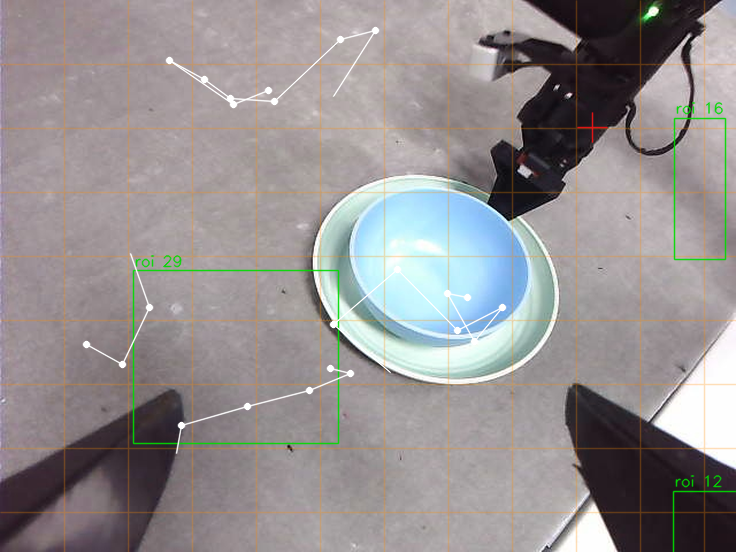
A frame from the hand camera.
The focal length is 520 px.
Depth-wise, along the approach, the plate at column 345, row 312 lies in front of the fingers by 26.1 cm.
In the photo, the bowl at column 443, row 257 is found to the right of the gripper.
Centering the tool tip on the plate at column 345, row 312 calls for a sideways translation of 2.5 cm left.
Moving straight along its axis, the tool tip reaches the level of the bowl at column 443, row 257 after 32.6 cm.
